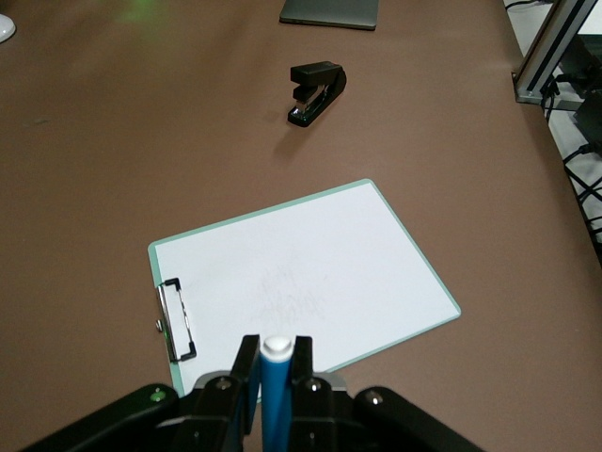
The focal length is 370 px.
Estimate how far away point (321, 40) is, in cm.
75.5
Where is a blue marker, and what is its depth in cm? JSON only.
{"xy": [277, 347], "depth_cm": 13.9}
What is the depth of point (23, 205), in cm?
48.1
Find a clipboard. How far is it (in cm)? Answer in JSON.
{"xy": [324, 266], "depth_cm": 43.2}
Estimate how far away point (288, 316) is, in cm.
39.4
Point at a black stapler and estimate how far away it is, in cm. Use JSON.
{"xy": [323, 80], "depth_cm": 57.1}
